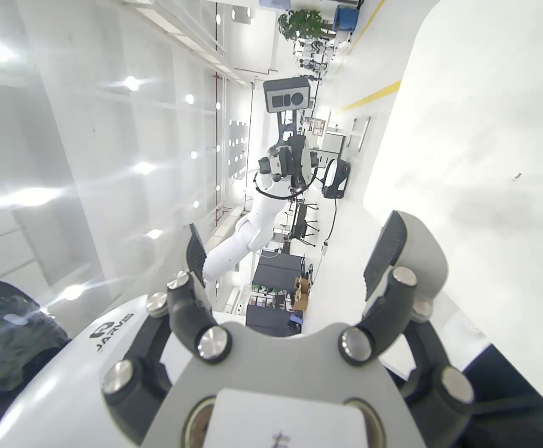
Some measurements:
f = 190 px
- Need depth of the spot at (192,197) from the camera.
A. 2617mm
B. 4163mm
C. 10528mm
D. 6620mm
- D.
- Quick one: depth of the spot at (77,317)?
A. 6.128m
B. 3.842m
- B.
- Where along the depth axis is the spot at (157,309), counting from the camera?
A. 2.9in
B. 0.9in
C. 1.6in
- A.
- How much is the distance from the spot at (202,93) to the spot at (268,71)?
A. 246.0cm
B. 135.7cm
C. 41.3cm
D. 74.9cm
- A.
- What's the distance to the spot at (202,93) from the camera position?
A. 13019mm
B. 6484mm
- B.
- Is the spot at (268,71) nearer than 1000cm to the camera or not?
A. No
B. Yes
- B.
